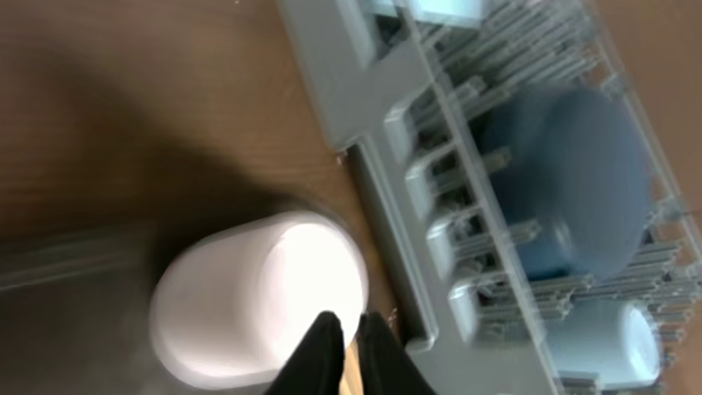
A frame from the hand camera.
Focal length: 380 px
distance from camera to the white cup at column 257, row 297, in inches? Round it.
5 inches
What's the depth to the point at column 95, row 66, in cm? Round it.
20 centimeters
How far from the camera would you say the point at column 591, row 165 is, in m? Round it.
0.30 meters
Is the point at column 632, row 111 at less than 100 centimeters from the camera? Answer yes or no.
yes
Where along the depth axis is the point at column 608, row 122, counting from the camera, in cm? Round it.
32 centimeters
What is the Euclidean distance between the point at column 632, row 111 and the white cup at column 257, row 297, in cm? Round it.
61 centimeters
